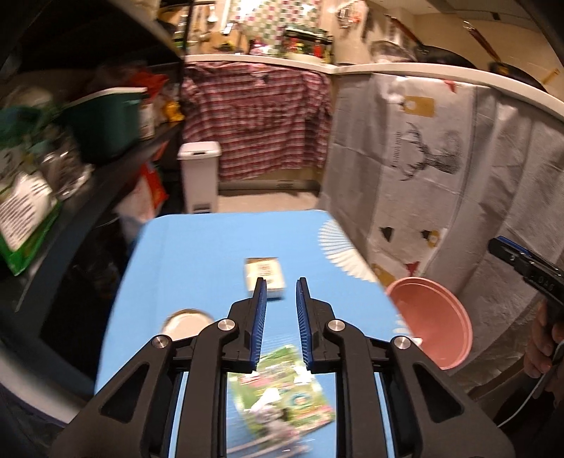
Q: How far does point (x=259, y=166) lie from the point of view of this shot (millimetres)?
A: 1204 mm.
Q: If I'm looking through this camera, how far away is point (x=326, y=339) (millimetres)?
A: 74 mm.
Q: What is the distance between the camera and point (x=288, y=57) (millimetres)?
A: 1037 mm.
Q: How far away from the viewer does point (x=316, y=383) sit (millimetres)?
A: 220 mm.
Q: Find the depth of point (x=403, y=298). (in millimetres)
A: 469 mm.
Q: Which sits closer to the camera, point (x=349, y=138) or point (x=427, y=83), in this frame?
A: Point (x=427, y=83).
